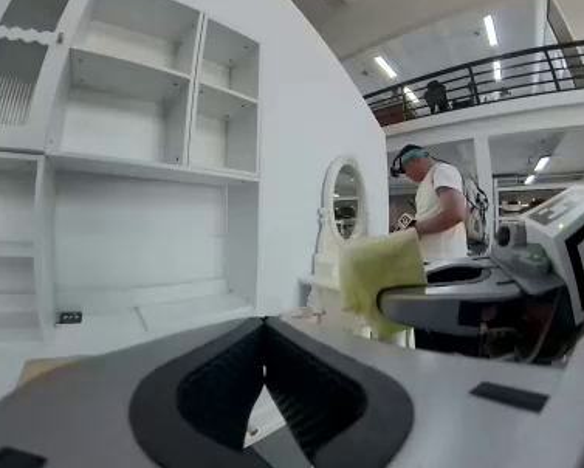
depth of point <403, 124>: 377.3 centimeters
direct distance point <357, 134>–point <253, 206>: 143.8 centimeters
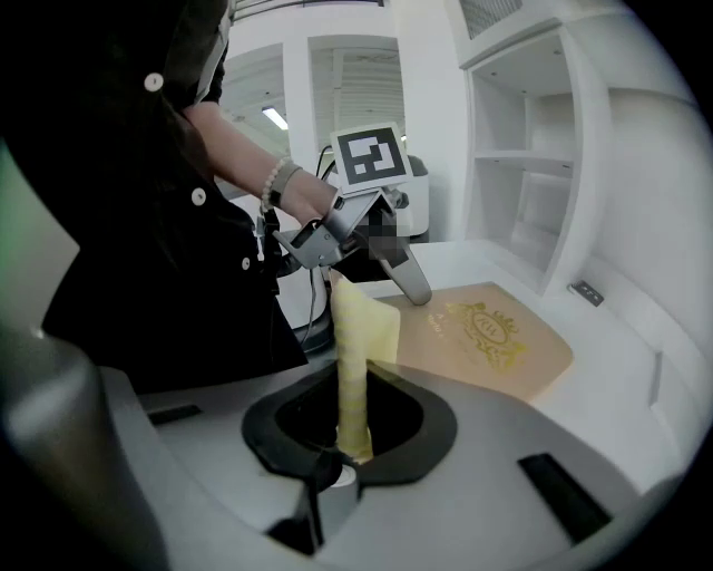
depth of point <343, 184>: 13.2 centimeters
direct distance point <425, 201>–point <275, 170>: 79.8 centimeters
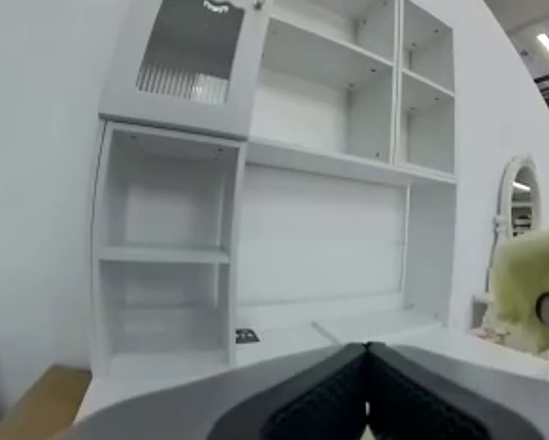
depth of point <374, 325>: 85.5 centimeters
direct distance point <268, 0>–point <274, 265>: 73.0 centimeters
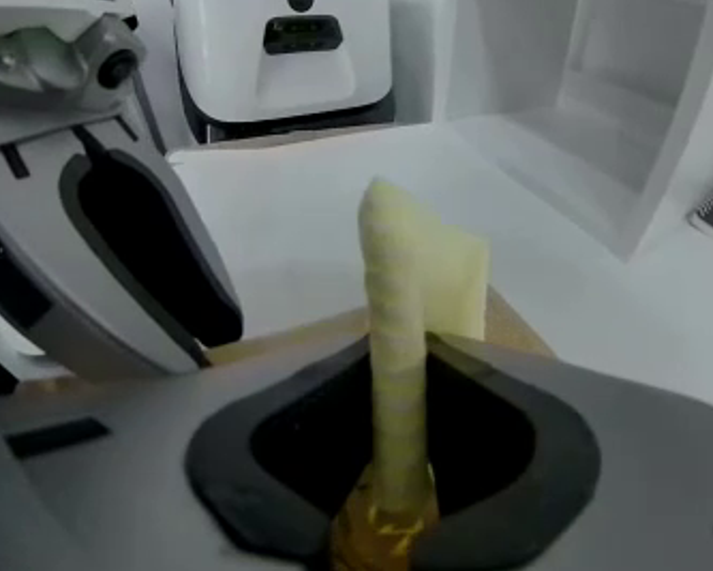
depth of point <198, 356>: 10.9 centimeters
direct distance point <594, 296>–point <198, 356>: 22.5 centimeters
